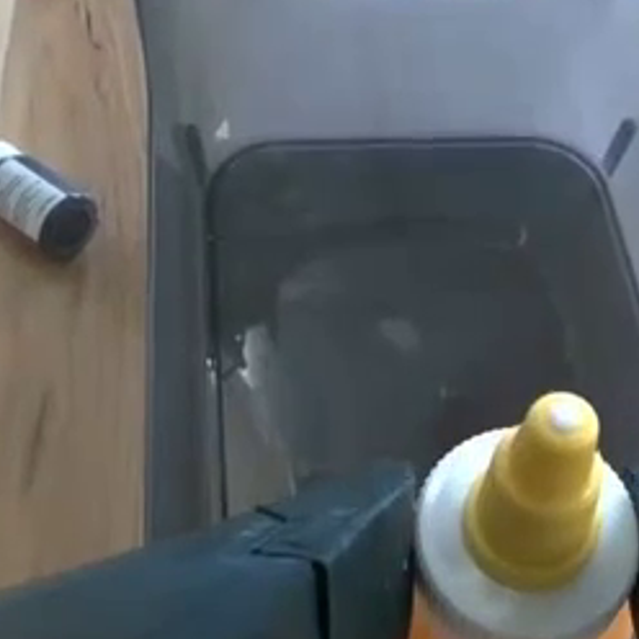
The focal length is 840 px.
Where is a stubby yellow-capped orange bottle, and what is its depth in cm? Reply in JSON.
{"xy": [526, 532], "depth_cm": 8.9}
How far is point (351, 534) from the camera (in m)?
0.074
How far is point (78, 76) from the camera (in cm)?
25.0
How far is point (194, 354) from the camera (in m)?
0.211
